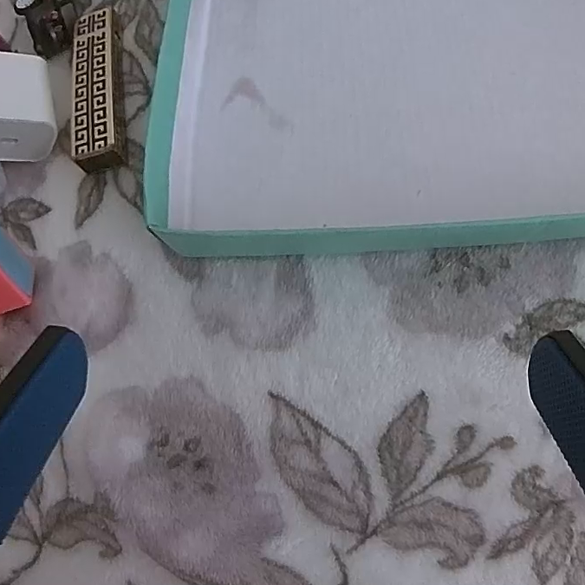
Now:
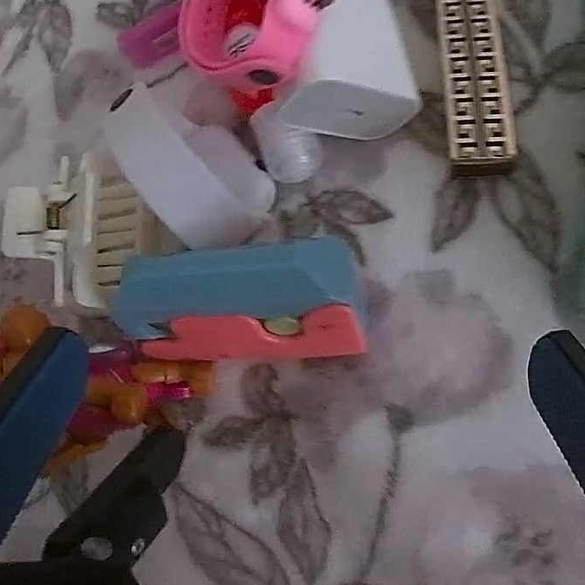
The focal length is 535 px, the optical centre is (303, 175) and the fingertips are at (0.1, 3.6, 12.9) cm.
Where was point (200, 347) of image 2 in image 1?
out of view
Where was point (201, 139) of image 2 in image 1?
out of view
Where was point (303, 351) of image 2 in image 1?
out of view
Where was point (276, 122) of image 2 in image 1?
out of view
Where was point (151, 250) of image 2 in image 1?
out of view
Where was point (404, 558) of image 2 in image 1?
[82, 469]
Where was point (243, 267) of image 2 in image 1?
out of view
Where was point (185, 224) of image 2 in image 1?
out of view
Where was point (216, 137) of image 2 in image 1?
out of view
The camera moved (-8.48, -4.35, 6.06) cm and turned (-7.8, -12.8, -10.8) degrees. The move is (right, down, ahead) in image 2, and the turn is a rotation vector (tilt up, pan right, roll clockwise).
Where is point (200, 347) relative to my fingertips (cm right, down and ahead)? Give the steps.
In image 1: out of view, so can't triangulate
Estimated depth ≈ 14.9 cm
Right of the camera ≈ -3.0 cm
Down from the camera ≈ 5.0 cm
Offset = (right, down, depth) − fingertips = (-3.0, 5.0, 14.9) − (0.1, 3.6, 12.9) = (-3.1, 1.4, 2.0) cm
Between the fingers? no
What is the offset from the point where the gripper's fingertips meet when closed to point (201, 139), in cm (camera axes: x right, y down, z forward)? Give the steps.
In image 1: out of view, so can't triangulate
Estimated depth ≈ 18.2 cm
Right of the camera = (x − centre x) × depth ÷ focal length = (201 − 303) × 18.2 ÷ 535 = -3.5 cm
Down from the camera = (y − centre y) × depth ÷ focal length = (139 − 175) × 18.2 ÷ 535 = -1.2 cm
Offset = (right, down, depth) − fingertips = (-3.5, -1.2, 18.2) − (0.1, 3.6, 12.9) = (-3.6, -4.8, 5.3) cm
Between the fingers? no
